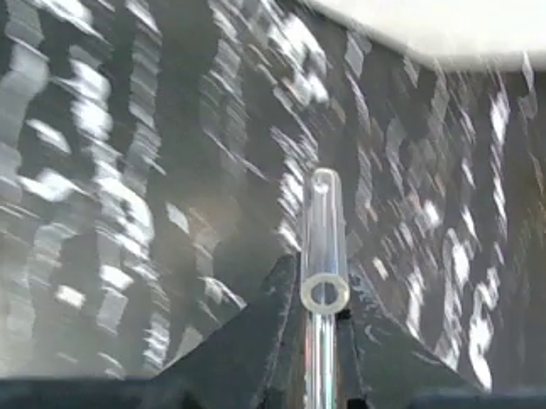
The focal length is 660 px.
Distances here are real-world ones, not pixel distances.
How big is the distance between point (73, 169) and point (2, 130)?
32 mm

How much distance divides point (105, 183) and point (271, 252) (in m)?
0.10

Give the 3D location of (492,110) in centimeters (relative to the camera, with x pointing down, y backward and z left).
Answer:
(-6.7, -46.1, -15.8)

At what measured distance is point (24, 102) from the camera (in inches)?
10.68

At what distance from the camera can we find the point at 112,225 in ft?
0.97

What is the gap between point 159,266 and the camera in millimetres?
312

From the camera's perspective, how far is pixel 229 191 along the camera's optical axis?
0.33 metres

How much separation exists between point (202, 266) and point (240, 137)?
0.07 meters

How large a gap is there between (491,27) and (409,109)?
0.09m

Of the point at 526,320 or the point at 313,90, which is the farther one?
the point at 526,320

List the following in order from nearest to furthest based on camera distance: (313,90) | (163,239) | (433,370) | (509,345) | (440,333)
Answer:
(433,370) → (163,239) → (313,90) → (440,333) → (509,345)

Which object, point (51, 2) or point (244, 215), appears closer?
point (51, 2)

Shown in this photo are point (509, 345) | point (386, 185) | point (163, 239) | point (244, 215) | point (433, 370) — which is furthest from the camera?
point (509, 345)

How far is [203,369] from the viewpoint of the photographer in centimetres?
8.4

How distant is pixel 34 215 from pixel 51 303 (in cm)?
3.8

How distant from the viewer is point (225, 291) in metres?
0.34

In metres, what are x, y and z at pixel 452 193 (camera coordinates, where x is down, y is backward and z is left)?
(-0.007, -0.439, -0.121)

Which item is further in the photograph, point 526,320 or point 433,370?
point 526,320

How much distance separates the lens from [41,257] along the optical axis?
0.917ft

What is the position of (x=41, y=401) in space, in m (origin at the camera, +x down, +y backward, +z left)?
(0.010, -0.034, 0.012)

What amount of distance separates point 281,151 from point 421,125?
0.376 ft

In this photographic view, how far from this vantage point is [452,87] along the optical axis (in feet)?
1.41

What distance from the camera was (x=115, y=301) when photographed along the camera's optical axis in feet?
0.99
